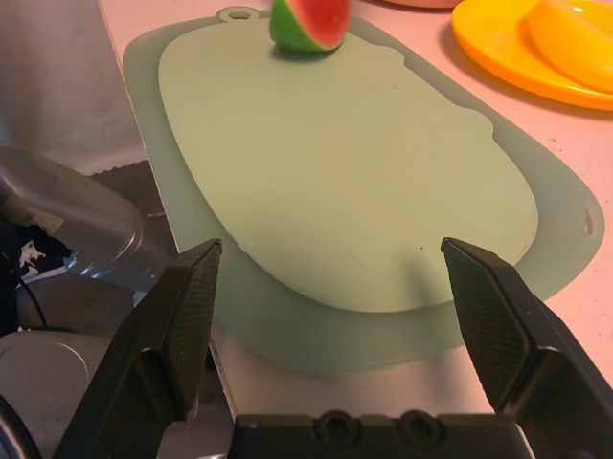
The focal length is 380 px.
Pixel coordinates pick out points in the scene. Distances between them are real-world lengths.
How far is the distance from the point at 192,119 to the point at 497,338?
0.206 m

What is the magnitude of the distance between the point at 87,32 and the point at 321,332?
1.390 meters

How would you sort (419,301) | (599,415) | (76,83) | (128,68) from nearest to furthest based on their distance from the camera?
(599,415)
(419,301)
(128,68)
(76,83)

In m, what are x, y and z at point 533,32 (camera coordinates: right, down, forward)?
(0.201, -0.169, 0.320)

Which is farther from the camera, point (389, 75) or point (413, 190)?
point (389, 75)

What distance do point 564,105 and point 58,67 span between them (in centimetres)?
137.4

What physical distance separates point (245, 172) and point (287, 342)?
0.325 feet

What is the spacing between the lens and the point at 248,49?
29.5 centimetres

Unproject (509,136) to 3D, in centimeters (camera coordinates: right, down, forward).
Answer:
(13.3, -5.9, 23.8)

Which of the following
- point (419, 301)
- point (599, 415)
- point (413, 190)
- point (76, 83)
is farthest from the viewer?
point (76, 83)

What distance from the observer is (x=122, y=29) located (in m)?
0.317

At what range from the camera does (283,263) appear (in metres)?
0.166

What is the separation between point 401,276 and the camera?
164mm

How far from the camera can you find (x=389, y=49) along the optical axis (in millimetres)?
312

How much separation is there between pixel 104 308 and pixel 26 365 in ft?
2.704

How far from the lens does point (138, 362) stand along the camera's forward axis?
7.6 centimetres

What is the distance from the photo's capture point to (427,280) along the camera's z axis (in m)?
0.163

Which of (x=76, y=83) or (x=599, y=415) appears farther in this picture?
(x=76, y=83)

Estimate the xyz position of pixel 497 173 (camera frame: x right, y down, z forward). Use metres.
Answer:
(0.112, -0.032, 0.213)

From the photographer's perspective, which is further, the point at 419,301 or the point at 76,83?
the point at 76,83

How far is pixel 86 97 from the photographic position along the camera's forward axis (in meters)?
1.297

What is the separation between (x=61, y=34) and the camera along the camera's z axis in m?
1.118

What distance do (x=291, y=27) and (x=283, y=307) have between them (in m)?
0.220
